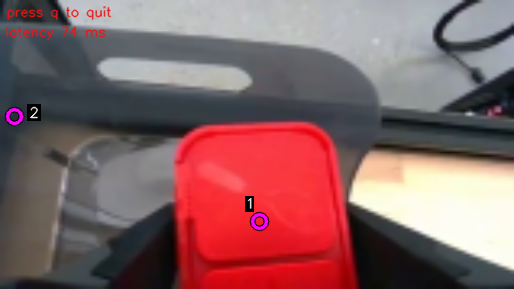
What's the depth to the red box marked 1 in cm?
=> 8.2 centimeters
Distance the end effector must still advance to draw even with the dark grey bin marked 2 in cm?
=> 5.7 centimeters
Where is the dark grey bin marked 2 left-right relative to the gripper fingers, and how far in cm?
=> left: 11.7 centimeters
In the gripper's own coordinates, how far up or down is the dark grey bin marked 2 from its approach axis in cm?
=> up: 2.7 centimeters
